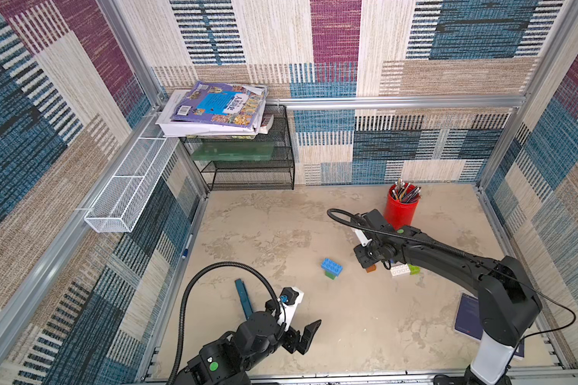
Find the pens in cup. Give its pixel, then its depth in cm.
(406, 192), 103.9 cm
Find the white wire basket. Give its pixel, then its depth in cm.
(120, 205), 72.0 cm
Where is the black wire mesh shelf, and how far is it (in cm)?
(263, 160), 96.1 cm
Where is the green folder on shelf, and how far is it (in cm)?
(199, 151), 100.4 cm
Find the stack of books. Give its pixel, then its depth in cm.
(207, 110), 80.6 cm
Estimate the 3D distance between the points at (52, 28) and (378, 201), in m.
1.020
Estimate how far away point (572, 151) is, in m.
0.803
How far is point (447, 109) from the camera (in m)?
1.014
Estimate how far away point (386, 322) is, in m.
0.874
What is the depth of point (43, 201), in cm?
57.5
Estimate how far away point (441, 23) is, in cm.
79.4
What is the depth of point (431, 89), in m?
0.950
